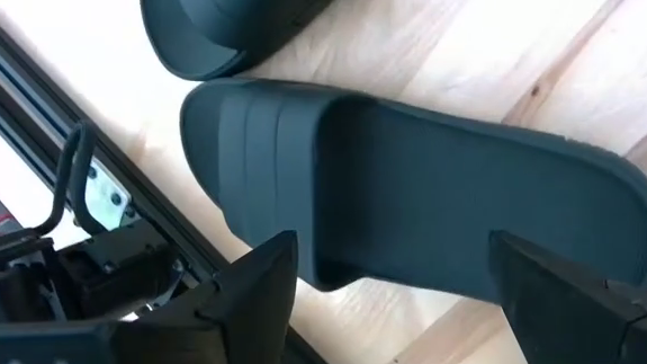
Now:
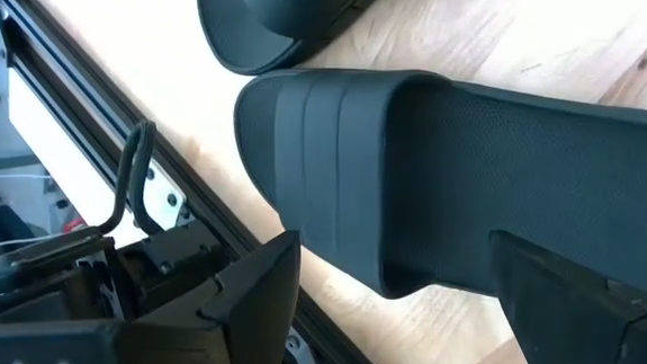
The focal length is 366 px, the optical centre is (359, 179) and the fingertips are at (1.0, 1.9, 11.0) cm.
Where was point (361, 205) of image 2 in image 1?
[296, 209]
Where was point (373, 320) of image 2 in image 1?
[312, 311]
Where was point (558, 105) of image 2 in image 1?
[469, 125]
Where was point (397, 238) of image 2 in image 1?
[331, 237]
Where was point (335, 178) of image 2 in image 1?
[274, 184]
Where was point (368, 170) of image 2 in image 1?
[302, 178]
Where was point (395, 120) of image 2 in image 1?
[326, 134]
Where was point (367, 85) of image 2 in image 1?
[302, 101]
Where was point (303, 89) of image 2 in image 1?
[245, 100]
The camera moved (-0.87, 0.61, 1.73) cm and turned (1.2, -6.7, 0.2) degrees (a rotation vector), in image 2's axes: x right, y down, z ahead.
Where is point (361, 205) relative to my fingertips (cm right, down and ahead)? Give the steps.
Match in image 1: (296, 209)
Lens distortion: small
With the camera's turn undone = (296, 209) rotated by (-1.2, 6.7, -0.2) degrees = (339, 216)
Shift in x = 339 - 361 = -22 px
Pixels from centre = 339 - 359 = -20 px
Depth = (focal length * move right - pixels from centre * move ahead) / shift = (366 * (-0.87) - (-20) * 1.73) / (-22) = (-318.42 - (-34.6)) / (-22) = -283.82 / (-22) = 12.9 cm
Right of the camera = (x - centre x) * depth / focal length = (361 - 359) * 12.9 / 366 = 0.1 cm
Down from the camera = (y - centre y) * depth / focal length = (205 - 179) * 12.9 / 366 = 0.9 cm
Offset = (right, down, depth) - fingertips = (0.1, 0.9, 12.9) - (1.0, 1.9, 11.0) = (-0.9, -1.0, 1.9) cm
Is that point where the fingertips would close? no
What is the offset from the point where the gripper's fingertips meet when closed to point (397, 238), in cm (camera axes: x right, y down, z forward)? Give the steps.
Match in image 1: (331, 237)
Lens distortion: small
With the camera's turn undone = (331, 237) rotated by (-1.2, 6.7, -0.2) degrees = (374, 245)
Shift in x = 374 - 397 = -23 px
Pixels from centre = 374 - 359 = 15 px
Depth = (focal length * move right - pixels from centre * move ahead) / shift = (366 * (-0.87) - 15 * 1.73) / (-23) = (-318.42 - 25.95) / (-23) = -344.37 / (-23) = 15.0 cm
Right of the camera = (x - centre x) * depth / focal length = (397 - 359) * 15.0 / 366 = 1.6 cm
Down from the camera = (y - centre y) * depth / focal length = (238 - 179) * 15.0 / 366 = 2.4 cm
Offset = (right, down, depth) - fingertips = (1.6, 2.4, 15.0) - (1.0, 1.9, 11.0) = (0.6, 0.5, 4.0) cm
Is that point where the fingertips would close? no
